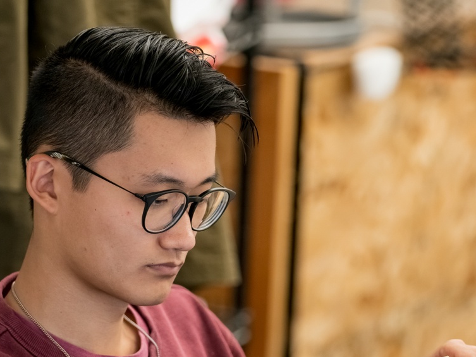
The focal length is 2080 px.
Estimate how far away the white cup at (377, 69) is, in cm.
319.1
